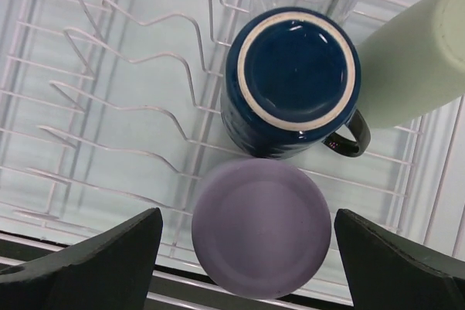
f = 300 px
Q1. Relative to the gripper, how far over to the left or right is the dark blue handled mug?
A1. Should be 26 mm right.

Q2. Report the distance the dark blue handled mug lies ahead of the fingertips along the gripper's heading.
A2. 76 mm.

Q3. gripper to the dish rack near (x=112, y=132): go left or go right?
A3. I'm going with left.

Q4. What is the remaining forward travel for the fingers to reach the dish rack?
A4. Approx. 127 mm.

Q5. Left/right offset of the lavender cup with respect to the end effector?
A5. For the lavender cup: 6 mm right.

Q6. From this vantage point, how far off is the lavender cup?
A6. About 128 mm from the camera.

